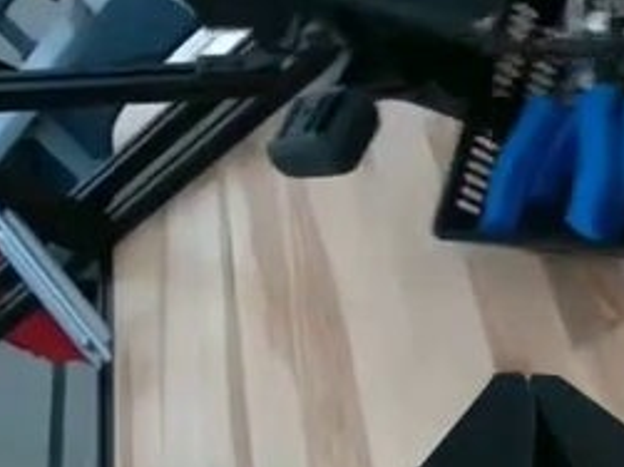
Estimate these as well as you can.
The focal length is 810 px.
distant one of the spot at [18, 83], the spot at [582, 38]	The spot at [18, 83].
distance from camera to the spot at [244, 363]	21.2 in.
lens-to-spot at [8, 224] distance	26.1 in.
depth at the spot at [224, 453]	20.4 in.
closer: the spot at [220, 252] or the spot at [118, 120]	The spot at [220, 252].
